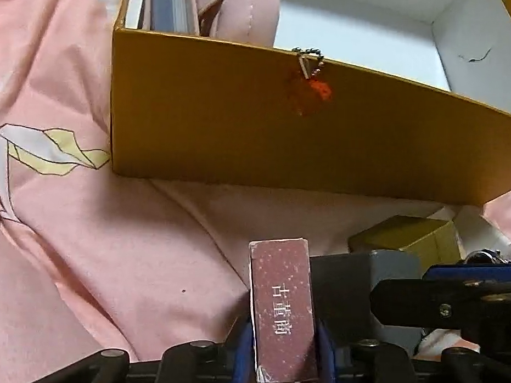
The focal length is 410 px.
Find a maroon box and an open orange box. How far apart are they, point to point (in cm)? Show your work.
Maroon box: pixel (283, 313), depth ~ 13.6 cm
Open orange box: pixel (341, 137), depth ~ 19.7 cm
Difference across the image ~ 8.0 cm
Depth difference = 19.7 - 13.6 = 6.1 cm
Straight-line distance = sqrt(difference across the image**2 + depth difference**2) = sqrt(8.0**2 + 6.1**2) = 10.1 cm
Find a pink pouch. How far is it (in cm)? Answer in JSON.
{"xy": [242, 0], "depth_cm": 14.2}
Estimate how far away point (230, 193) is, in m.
0.231
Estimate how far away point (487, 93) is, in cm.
29.7
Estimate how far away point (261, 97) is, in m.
0.163
